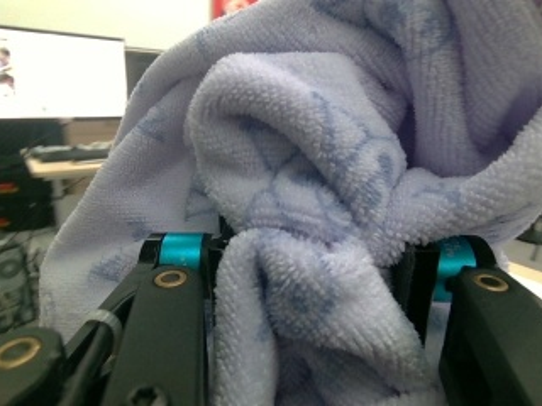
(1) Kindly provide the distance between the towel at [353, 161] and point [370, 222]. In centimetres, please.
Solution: About 1.3 centimetres apart.
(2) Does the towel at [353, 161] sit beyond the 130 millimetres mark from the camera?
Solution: no
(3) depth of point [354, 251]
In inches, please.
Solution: Its depth is about 3.0 inches.
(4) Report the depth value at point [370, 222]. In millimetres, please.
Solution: Estimated at 78 millimetres.
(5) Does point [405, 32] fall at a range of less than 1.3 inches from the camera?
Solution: no
